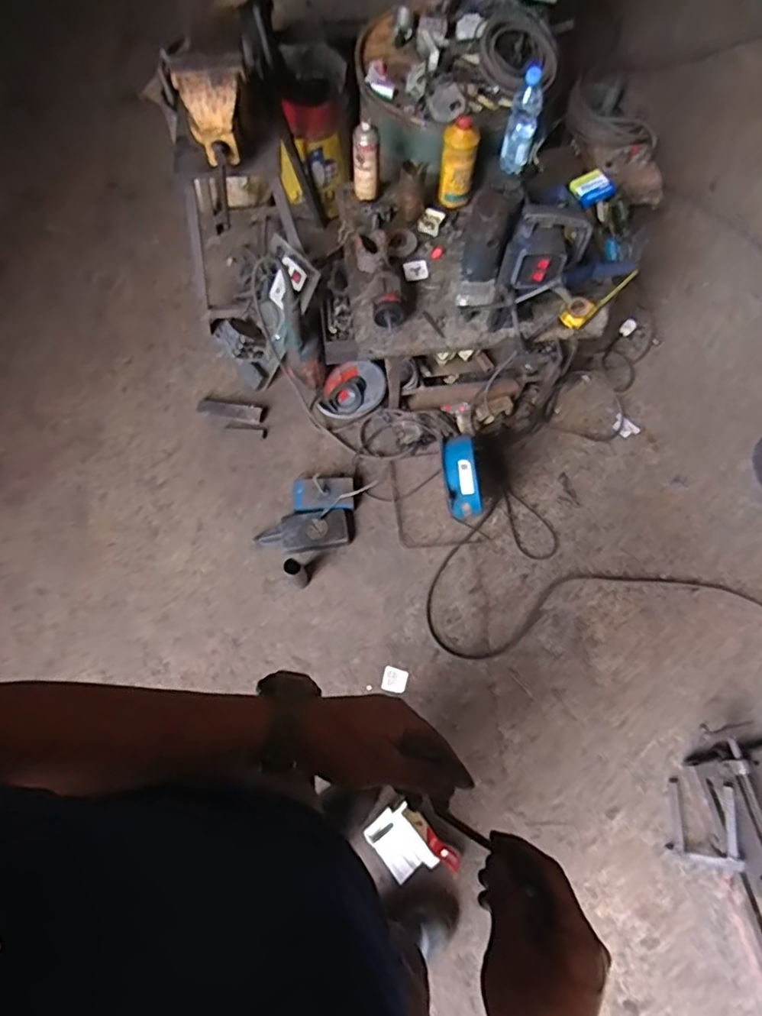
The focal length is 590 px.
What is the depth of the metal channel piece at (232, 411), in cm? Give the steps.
Endpoints: (197, 405), (266, 415)
Actual size ≈ 19.8 cm
Size in the image = √((266 − 197)² + (415 − 405)²) = 70 px
Distance = focal length × actual size ÷ size in the image = 590 × 19.8 ÷ 70 = 166.9 cm
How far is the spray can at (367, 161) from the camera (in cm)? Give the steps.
Endpoints: (365, 121), (366, 202)
Actual size ≈ 20.4 cm
Size in the image = √((366 − 365)² + (202 − 121)²) = 81 px
Distance = focal length × actual size ÷ size in the image = 590 × 20.4 ÷ 81 = 148.6 cm
